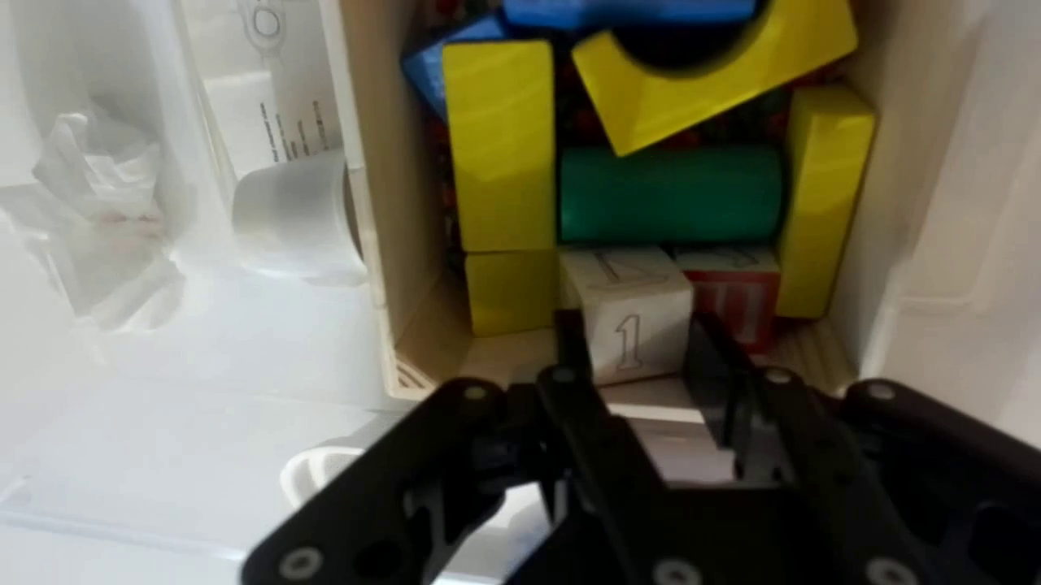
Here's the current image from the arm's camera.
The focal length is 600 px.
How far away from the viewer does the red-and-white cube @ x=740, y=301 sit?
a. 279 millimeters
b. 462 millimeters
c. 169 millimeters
c.
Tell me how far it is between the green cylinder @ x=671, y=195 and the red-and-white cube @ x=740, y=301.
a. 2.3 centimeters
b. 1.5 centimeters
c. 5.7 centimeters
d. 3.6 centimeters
d.
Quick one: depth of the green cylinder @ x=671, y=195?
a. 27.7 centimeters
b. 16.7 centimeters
b.
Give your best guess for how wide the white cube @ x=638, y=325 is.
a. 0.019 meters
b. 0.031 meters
b.
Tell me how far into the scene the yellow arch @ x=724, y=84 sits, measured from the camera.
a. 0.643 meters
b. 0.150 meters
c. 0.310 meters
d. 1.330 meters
b.
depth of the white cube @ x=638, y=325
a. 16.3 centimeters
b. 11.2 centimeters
a.
